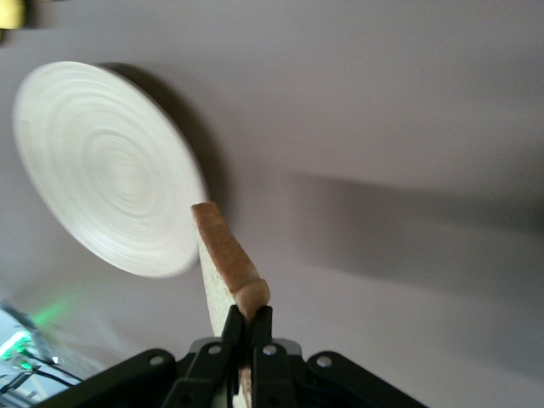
From the viewpoint of this photo, the plate near (x=103, y=204) is 487 mm away.
The camera depth at the point at (x=243, y=214) is 413 mm.
From where the picture was taken, the point at (x=385, y=176) is about 321 mm away.
